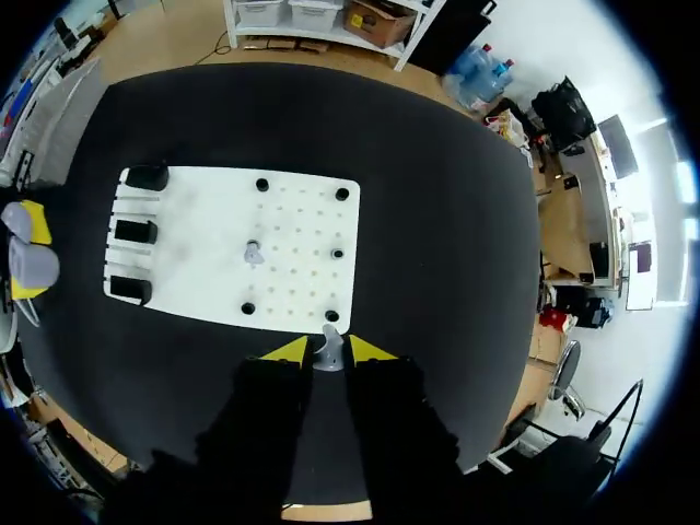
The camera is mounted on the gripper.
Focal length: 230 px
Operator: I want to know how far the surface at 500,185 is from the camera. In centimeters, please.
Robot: about 29.3 cm
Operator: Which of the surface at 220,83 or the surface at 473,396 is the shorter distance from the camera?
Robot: the surface at 220,83
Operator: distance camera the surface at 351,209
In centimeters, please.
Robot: about 23.3 cm
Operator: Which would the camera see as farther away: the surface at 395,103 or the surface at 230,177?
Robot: the surface at 395,103
